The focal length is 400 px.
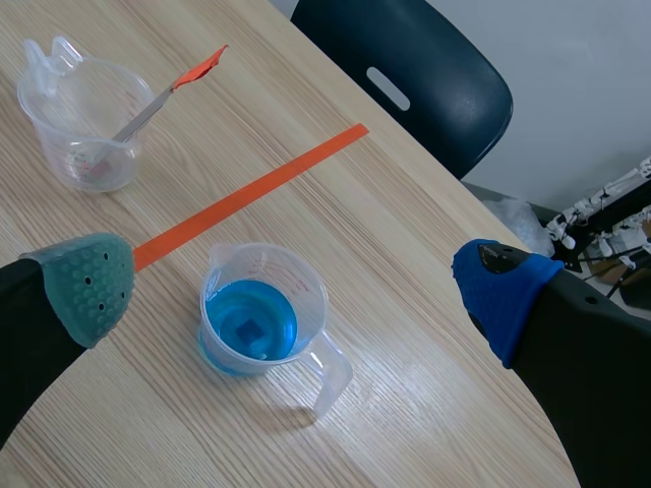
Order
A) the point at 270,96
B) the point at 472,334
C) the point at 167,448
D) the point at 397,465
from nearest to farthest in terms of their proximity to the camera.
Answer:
the point at 167,448 < the point at 397,465 < the point at 472,334 < the point at 270,96

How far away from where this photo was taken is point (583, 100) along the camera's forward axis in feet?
4.048

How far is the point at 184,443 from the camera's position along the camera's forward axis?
0.293 m

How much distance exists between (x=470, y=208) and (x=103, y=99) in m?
0.454

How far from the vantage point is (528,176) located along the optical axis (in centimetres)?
154.0

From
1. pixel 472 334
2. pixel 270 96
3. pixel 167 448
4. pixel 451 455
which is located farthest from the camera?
pixel 270 96

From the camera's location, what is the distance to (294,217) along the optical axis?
432 mm

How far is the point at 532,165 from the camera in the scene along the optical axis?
58.61 inches

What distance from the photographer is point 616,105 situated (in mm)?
1239

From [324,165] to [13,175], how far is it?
307 mm

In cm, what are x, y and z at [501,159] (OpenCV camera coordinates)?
(63.3, -30.9, 147.4)

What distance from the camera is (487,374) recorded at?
1.403ft

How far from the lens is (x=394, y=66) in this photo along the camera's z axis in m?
0.699

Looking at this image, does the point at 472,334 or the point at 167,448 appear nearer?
the point at 167,448

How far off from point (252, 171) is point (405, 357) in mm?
256

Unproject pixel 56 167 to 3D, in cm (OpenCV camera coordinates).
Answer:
(-22.9, -6.2, 32.7)

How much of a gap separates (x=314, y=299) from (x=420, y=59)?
0.534m

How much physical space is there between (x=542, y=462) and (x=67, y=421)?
0.430m

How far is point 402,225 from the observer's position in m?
0.488

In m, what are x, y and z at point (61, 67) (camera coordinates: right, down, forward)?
(-0.220, -0.142, 0.319)

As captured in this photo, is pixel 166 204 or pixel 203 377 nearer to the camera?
pixel 203 377

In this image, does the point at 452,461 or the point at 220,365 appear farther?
the point at 452,461

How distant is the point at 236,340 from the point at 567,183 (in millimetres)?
1608
